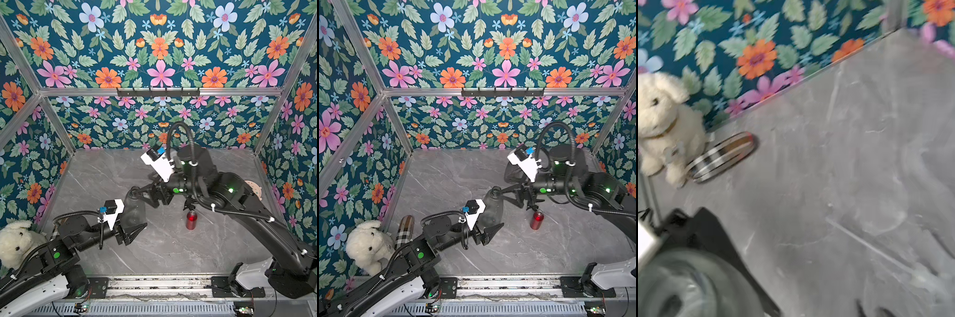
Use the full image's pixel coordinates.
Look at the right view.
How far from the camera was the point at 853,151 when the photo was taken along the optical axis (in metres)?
0.649

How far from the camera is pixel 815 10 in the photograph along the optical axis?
73.3cm

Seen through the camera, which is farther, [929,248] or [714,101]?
[714,101]

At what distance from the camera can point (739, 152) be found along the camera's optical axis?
64.7cm

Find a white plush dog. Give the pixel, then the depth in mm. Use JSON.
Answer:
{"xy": [656, 122], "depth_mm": 528}

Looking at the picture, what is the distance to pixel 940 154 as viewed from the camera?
0.625 metres

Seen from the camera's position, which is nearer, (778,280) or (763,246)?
(778,280)

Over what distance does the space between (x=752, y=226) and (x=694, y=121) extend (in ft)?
0.825

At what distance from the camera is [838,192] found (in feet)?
1.961

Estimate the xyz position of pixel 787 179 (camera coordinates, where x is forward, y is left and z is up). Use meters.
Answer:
(0.626, 0.021, -0.038)

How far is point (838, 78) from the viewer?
776 millimetres

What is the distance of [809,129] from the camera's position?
2.279 ft

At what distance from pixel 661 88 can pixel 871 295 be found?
472mm

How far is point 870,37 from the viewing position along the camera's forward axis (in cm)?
87.5

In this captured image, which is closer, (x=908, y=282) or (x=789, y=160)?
(x=908, y=282)

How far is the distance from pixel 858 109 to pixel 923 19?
0.279 meters

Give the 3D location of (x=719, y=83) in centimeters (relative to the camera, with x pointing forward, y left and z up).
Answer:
(71.5, 18.5, 16.8)

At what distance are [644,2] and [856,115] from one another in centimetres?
47.5
